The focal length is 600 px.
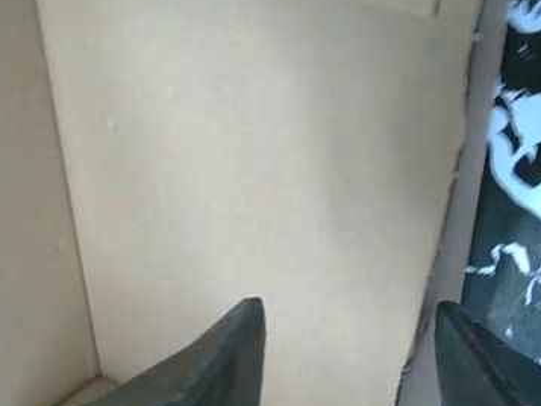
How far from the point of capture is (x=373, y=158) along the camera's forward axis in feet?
0.62

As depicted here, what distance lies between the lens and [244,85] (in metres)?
0.20

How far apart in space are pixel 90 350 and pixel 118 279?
0.05 meters

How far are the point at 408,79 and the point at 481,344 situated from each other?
0.09 meters

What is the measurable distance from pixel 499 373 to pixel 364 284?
0.12 m

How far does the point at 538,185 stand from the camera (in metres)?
0.17

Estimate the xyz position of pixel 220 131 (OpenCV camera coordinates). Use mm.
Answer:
(-17, -25, 216)

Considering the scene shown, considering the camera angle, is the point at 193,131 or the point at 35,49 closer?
the point at 193,131

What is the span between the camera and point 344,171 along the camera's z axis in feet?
0.64

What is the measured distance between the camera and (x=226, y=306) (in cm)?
24.6

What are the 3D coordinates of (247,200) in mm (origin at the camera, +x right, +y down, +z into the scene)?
(-8, -1, 220)

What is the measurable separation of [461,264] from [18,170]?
178mm

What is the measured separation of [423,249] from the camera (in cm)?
18.9

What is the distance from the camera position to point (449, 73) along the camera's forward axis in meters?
0.17

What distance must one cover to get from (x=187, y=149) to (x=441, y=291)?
107mm

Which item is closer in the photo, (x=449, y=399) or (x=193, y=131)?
(x=449, y=399)

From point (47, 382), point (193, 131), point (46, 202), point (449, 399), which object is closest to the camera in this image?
point (449, 399)

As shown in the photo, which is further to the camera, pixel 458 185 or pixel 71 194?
pixel 71 194

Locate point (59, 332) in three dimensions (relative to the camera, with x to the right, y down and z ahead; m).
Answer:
(-0.097, 0.061, 0.290)

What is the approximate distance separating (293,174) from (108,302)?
0.13 meters

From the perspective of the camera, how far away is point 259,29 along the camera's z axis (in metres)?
0.19

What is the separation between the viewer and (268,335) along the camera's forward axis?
0.790ft

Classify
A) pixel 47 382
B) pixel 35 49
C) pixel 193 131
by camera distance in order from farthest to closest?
pixel 47 382 → pixel 35 49 → pixel 193 131
